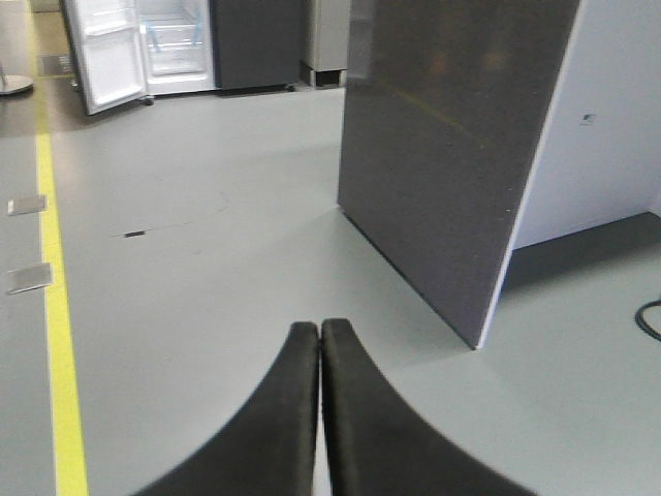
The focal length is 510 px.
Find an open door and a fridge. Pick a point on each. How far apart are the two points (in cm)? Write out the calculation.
Open door: pixel (104, 56), depth ≈ 233.9 cm
Fridge: pixel (177, 41), depth ≈ 267.9 cm
Difference in the image plane ≈ 30.2 cm
Depth difference = 267.9 - 233.9 = 34.0 cm
Distance = sqrt(difference in the image plane^2 + depth difference^2) = sqrt(30.2^2 + 34.0^2) = 45.5 cm
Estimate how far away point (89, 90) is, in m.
2.328
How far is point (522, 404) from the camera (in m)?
1.194
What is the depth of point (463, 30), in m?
1.142
